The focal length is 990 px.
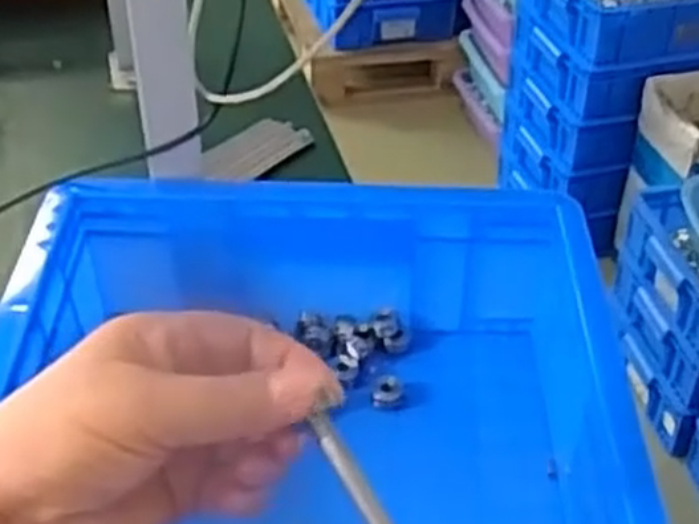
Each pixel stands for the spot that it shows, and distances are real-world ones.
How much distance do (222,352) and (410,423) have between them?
241mm

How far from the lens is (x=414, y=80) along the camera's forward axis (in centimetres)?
244.7

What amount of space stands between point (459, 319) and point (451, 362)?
1.21 inches

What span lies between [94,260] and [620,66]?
1.320 metres

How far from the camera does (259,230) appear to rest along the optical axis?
605mm

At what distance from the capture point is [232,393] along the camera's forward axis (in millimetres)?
331

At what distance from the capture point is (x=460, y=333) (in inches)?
25.48

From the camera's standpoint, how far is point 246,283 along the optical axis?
0.616 meters

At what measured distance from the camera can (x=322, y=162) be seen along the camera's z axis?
0.811 m

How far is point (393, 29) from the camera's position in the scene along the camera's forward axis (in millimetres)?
2403

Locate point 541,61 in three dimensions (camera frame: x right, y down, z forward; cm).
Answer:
(37.0, -37.8, 187.4)

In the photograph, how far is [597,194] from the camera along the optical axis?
1840 millimetres

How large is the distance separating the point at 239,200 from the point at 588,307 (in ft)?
0.710

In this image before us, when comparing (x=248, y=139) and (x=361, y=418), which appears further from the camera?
(x=248, y=139)

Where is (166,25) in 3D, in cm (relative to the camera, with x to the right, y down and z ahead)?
(-9.6, -12.6, 55.2)

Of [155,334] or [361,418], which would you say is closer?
[155,334]

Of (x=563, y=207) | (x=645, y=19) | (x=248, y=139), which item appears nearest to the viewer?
(x=563, y=207)

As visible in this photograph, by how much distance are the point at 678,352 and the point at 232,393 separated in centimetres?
130.8

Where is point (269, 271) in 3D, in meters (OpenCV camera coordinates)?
(-0.047, 0.006, 0.615)

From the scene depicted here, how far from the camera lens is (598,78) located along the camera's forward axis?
173.4 cm

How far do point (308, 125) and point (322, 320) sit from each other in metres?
0.275

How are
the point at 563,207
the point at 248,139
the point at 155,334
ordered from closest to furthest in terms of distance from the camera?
the point at 155,334 → the point at 563,207 → the point at 248,139
